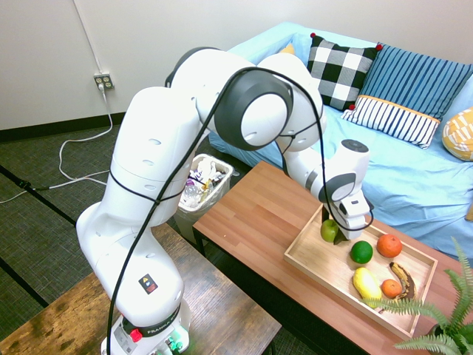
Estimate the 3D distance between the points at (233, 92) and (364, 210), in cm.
54.9
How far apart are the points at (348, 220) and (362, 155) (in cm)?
18.0
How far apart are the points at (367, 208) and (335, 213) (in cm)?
10.8
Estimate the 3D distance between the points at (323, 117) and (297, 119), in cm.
6.6
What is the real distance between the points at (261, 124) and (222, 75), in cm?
8.8
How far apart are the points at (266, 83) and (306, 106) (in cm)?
13.1
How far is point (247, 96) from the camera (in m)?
0.35
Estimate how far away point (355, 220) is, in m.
0.76
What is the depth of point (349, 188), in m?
0.70
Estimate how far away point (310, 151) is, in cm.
75.2
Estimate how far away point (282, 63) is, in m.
0.45
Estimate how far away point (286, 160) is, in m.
0.75
